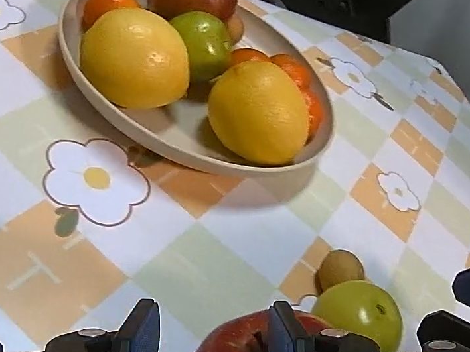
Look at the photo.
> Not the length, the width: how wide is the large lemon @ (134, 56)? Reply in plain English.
About 5.9cm, judging by the image.
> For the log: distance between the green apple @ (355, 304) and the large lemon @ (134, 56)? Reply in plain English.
roughly 16.4cm
